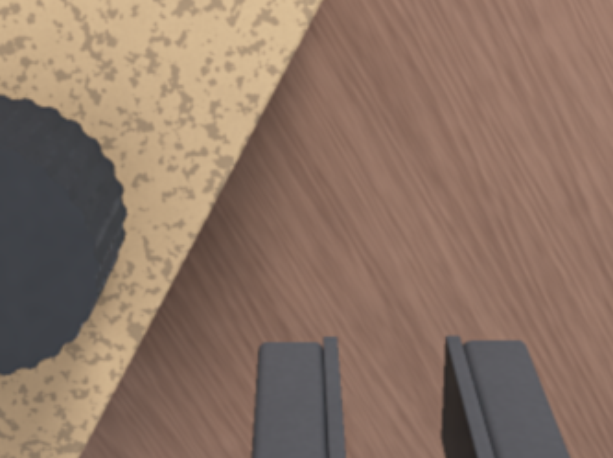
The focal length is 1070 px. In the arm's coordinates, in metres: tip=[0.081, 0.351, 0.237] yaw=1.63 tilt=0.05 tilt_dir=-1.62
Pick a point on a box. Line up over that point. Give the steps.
Box: pixel (127, 48)
Where the gripper would land: (368, 18)
Error right in the picture ≈ -0.052 m
Error up in the picture ≈ 0.011 m, ignoring height (the point only appears below the landing spot because of the viewpoint)
Picture right, in the arm's axes = (cos(yaw), sin(yaw)) = (cos(1.63), sin(1.63)) = (-0.059, 0.998)
Picture up, in the arm's axes = (-sin(yaw), cos(yaw)) = (-0.998, -0.059)
Move = error right × picture right + error up × picture up = -0.052 × (-0.059, 0.998) + 0.011 × (-0.998, -0.059) = (-0.008, -0.053) m
Goal = tip + move = (0.081, 0.351) + (-0.008, -0.053) = (0.073, 0.298) m
Distance to move = √((-0.008)² + (-0.053)²) = 0.054 m
Already lined up (within 0.02 m)? 0.054 ≥ 0.02, so no
